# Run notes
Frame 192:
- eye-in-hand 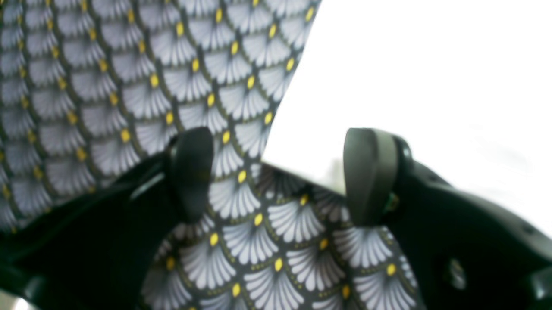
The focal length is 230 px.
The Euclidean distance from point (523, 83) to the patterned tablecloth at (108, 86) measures 26.4 cm.
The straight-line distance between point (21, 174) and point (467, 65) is 28.5 cm.
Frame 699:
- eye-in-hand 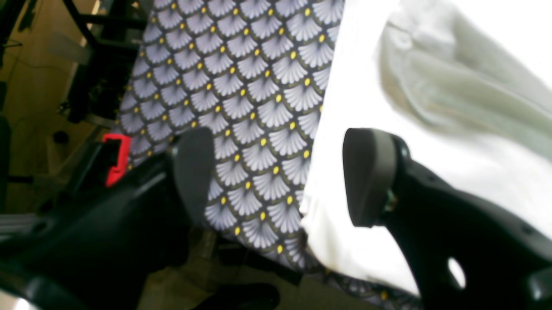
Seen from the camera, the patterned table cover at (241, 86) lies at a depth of 21.6 cm.
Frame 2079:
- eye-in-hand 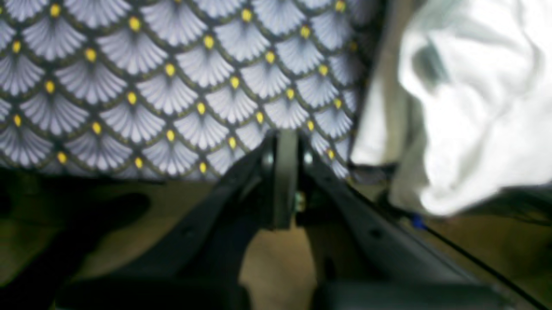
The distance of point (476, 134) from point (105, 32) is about 23.6 cm.
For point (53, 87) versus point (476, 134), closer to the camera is point (53, 87).
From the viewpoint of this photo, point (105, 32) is 12.4 cm away.
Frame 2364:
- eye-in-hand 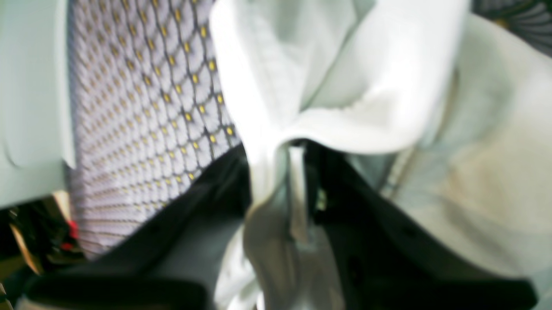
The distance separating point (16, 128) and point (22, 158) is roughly 7.6 cm.
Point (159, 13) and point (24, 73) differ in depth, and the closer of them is point (159, 13).
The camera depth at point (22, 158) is 51.0 cm.
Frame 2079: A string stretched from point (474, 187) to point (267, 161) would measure 14.9 cm.
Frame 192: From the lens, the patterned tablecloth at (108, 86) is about 15.2 cm away.
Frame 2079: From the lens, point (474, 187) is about 15.8 cm away.
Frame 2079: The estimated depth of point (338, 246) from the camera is 7.3 cm.
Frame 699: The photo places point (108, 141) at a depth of 24.0 cm.
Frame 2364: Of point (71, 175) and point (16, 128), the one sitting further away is point (71, 175).
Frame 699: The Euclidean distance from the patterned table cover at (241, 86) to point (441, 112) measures 16.1 cm.
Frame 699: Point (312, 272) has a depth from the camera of 17.3 cm.
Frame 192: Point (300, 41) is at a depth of 15.7 cm.
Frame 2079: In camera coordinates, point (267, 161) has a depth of 10.3 cm.
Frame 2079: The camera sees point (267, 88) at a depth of 15.8 cm.
